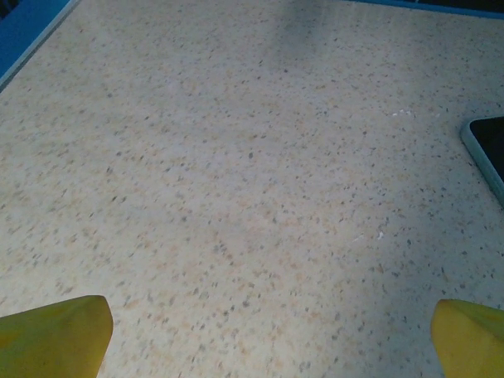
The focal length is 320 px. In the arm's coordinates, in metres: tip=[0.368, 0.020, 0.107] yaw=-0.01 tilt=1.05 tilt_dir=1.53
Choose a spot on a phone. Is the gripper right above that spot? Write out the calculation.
Phone: at (496, 141)
Spot straight below the gripper: (258, 359)
Error right in the picture: about 0.179 m
Error up in the picture: about 0.153 m
Picture right, in the arm's axes = (cos(yaw), sin(yaw)) = (cos(-0.01), sin(-0.01)) = (1.000, -0.010)
Picture up, in the arm's axes = (-sin(yaw), cos(yaw)) = (0.010, 1.000)
Move = error right * picture right + error up * picture up = 0.179 * (1.000, -0.010) + 0.153 * (0.010, 1.000) = (0.181, 0.151) m
Target = tip + move = (0.368, 0.020) + (0.181, 0.151) = (0.549, 0.171) m
Length of the move = sqrt(0.181^2 + 0.151^2) = 0.236 m
Lined up (within 0.02 m)? 0.236 >= 0.02, so no
